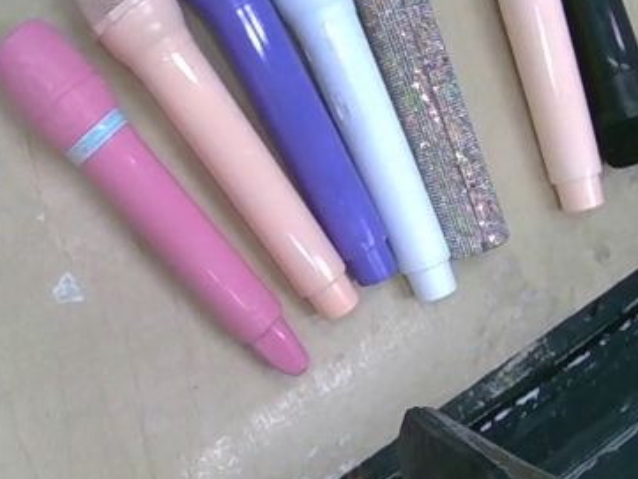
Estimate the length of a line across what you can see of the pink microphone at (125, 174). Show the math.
Real size ≈ 22.7 cm
Opposite edges: (12, 33), (284, 372)
Size in the image = √((284 − 12)² + (372 − 33)²) = 435 px
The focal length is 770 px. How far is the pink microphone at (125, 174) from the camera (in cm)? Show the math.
Depth = focal length × real size / size in the image = 770 × 22.7 / 435 = 40.2 cm
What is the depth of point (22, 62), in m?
0.370
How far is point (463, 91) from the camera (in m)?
0.482
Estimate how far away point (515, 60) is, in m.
0.478
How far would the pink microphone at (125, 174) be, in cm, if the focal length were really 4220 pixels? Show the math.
Depth = focal length × real size / size in the image = 4220 × 22.7 / 435 = 220.2 cm
